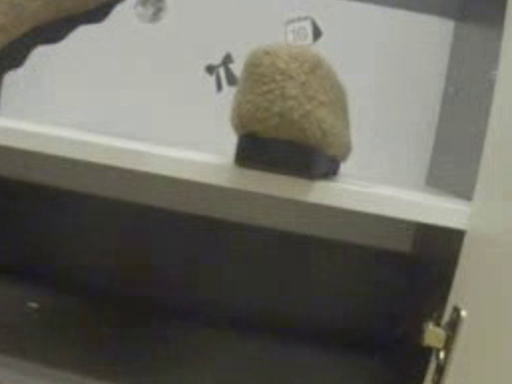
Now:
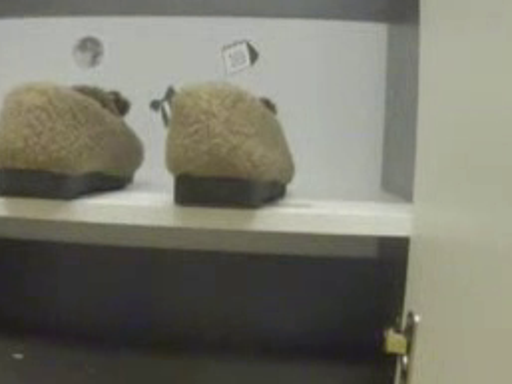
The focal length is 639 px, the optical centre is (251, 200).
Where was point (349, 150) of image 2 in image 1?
[401, 139]
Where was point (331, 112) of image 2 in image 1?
[387, 99]
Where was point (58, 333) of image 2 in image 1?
[75, 289]
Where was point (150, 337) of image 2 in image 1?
[168, 304]
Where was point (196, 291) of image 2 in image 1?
[222, 263]
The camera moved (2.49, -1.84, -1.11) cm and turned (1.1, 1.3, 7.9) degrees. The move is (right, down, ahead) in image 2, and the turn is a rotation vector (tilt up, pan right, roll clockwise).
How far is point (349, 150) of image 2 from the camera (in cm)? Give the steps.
Same point in image 1: (401, 139)
Lens distortion: too large to triangulate
Estimated depth ≈ 67.1 cm
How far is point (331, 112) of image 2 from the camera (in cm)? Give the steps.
Same point in image 1: (387, 99)
Lens distortion: too large to triangulate
Estimated depth ≈ 66.8 cm
